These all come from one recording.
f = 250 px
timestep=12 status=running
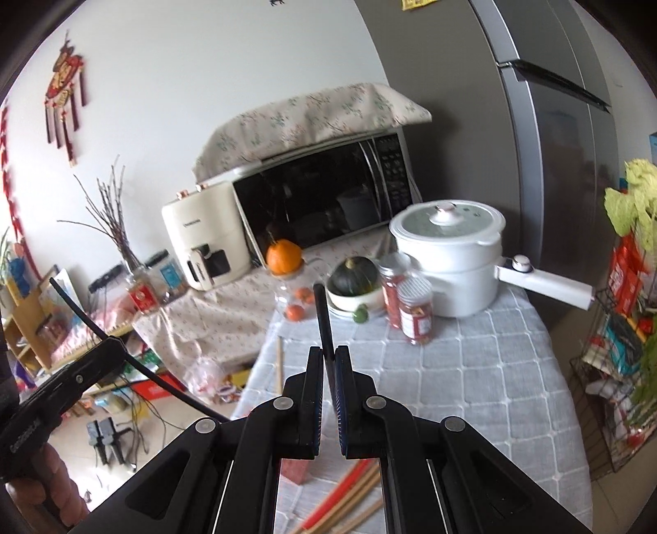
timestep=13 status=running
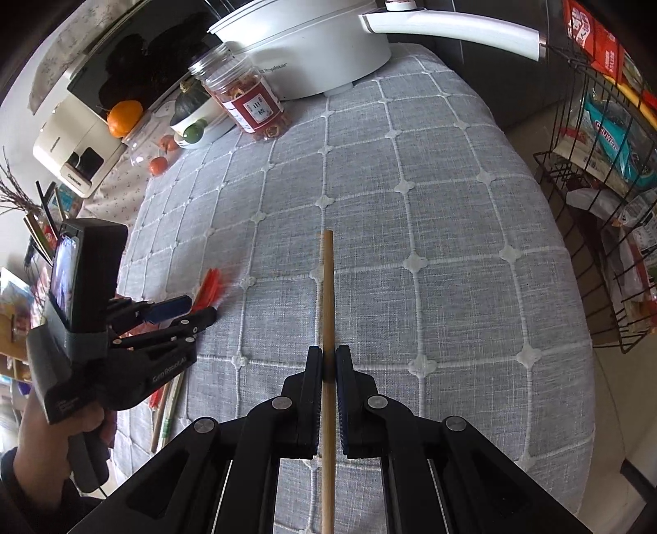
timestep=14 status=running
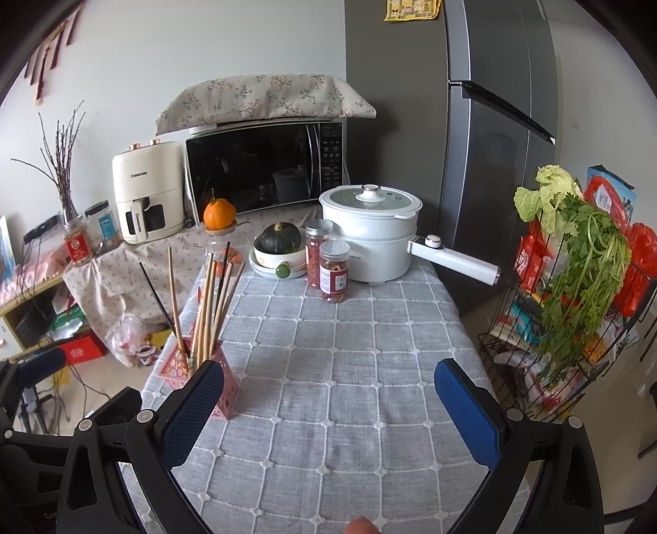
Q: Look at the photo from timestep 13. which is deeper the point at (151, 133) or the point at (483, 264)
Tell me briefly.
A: That's the point at (151, 133).
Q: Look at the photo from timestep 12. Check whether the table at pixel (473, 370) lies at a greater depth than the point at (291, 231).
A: nope
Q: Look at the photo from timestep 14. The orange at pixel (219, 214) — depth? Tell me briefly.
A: Looks like 518mm.
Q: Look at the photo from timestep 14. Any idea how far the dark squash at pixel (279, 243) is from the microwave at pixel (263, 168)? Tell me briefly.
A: I'd say 239mm.
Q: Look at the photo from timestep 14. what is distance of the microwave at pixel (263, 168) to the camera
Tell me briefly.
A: 620mm or so.
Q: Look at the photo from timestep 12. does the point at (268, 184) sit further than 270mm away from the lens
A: yep
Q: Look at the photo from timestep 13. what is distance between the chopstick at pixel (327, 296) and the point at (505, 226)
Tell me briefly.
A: About 139mm, straight-line.
